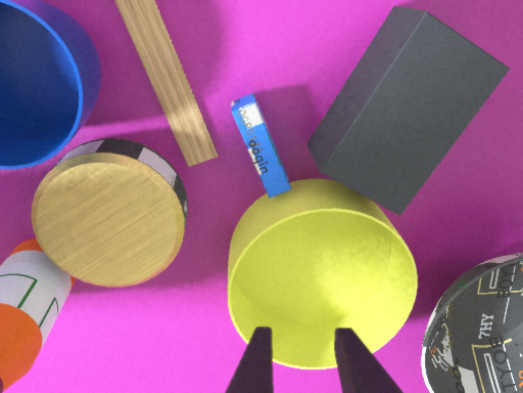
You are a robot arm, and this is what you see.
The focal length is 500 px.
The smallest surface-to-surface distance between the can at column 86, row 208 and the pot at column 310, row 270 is 0.031 metres.
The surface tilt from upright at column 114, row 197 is 90°.
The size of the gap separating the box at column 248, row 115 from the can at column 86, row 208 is 0.046 metres.
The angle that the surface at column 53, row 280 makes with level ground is 90°.
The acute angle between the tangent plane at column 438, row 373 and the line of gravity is 33°.
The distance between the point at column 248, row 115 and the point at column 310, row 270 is 0.121 metres.
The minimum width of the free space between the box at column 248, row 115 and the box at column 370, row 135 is 0.018 metres.
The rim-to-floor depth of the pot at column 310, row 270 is 0.043 metres.
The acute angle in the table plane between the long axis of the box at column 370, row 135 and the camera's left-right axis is 60°.
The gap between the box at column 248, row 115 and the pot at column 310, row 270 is 0.004 metres.
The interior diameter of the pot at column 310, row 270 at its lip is 0.109 metres.
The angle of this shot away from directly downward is 24°.
